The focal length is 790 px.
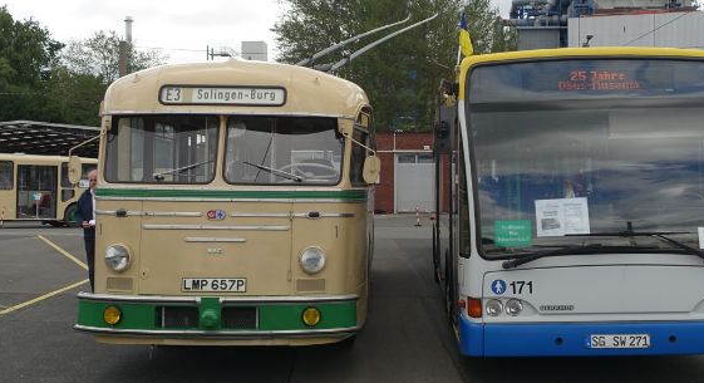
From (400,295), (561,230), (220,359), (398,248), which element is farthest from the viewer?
(398,248)

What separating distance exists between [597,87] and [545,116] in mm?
516

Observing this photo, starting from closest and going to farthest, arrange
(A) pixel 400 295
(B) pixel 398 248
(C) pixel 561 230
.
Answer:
(C) pixel 561 230, (A) pixel 400 295, (B) pixel 398 248

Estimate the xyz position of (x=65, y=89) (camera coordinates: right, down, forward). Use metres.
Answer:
(-23.65, -8.44, 66.57)

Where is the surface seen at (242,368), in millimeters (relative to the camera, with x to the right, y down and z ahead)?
(-1029, 1674, 7584)

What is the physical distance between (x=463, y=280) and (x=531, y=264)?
61cm

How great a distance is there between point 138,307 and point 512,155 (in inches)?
128

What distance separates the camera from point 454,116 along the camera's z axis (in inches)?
276

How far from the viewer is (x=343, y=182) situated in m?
6.77

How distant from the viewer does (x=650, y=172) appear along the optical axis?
244 inches

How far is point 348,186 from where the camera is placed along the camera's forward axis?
22.3 ft

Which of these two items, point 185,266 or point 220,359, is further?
point 220,359

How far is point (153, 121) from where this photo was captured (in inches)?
267

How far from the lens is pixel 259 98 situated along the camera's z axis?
674 cm

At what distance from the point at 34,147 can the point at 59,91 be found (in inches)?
1121

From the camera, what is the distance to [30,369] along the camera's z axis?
25.1ft

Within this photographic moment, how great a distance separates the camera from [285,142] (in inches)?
268

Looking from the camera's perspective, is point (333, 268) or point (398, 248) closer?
point (333, 268)

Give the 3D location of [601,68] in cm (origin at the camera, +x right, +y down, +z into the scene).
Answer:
(210, -103, 649)

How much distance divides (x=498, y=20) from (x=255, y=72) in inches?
1558

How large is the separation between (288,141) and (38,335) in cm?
450

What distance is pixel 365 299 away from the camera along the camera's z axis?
7.45 meters
